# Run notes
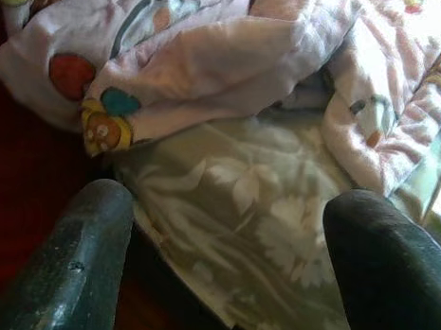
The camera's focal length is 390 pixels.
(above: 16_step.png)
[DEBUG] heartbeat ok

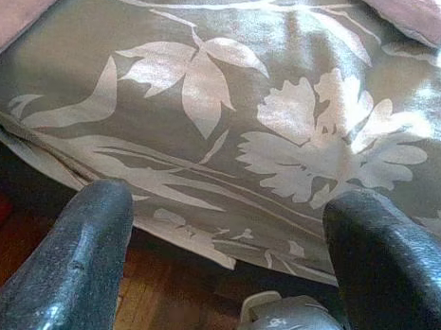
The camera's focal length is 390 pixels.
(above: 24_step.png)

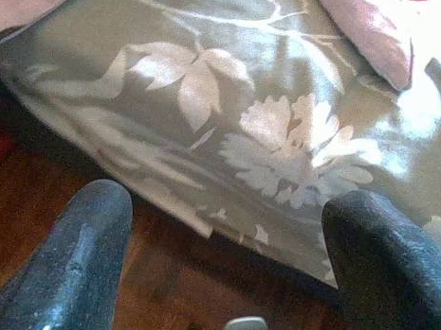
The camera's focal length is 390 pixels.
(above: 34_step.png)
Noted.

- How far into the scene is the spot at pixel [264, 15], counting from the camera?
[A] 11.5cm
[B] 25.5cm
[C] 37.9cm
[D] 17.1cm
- B
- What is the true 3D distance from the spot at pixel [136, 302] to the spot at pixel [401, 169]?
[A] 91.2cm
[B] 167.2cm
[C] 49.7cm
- C
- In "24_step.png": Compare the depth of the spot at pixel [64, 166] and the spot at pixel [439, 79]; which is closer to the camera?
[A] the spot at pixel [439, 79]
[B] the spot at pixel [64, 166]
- A
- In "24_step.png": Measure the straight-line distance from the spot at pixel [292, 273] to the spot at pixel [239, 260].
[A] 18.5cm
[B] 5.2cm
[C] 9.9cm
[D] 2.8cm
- B
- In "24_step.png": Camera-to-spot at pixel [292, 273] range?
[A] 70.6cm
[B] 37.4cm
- B
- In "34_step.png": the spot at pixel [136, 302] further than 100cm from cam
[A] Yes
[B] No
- B
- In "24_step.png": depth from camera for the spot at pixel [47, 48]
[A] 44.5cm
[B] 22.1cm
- B
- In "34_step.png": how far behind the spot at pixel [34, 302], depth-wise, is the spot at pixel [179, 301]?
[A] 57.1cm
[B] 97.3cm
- A
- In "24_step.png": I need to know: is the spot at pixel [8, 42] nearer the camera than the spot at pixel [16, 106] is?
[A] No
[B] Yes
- B
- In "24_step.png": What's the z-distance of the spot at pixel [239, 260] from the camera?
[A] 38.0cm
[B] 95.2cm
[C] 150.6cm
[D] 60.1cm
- A
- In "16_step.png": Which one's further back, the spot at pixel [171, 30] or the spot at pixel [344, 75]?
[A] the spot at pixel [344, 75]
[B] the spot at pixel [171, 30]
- B
